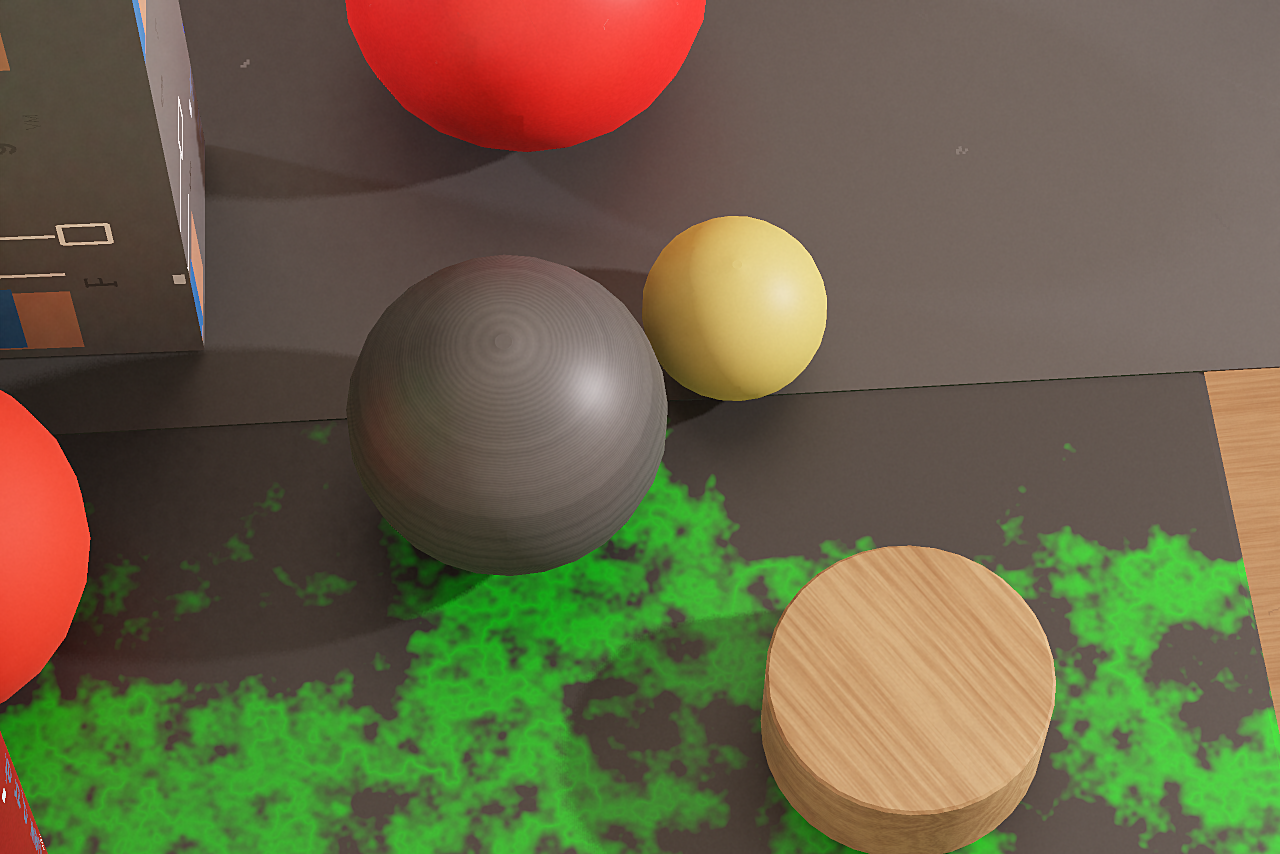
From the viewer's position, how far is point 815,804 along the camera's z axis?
782 millimetres

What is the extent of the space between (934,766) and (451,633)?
110mm

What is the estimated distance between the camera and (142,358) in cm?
84.0

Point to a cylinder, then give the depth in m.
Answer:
(906, 701), 0.777 m

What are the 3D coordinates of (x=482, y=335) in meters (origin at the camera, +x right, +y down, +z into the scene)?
(-0.032, -0.018, 0.768)

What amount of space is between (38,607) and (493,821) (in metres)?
0.10

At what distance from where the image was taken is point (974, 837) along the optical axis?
0.79 m

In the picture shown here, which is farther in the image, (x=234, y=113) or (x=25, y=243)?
(x=234, y=113)

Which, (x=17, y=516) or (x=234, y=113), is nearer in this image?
(x=17, y=516)

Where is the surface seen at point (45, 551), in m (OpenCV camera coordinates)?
(-0.118, 0.025, 0.763)

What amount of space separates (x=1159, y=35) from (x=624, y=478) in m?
0.19

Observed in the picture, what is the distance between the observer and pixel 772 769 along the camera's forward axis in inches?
31.33

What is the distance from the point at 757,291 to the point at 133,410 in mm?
140

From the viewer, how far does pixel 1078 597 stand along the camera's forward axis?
0.82 metres

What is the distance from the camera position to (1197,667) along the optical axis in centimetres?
81.0

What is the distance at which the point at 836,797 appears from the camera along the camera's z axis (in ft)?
2.53

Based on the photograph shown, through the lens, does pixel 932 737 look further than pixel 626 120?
No

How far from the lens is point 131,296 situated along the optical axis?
81.6cm
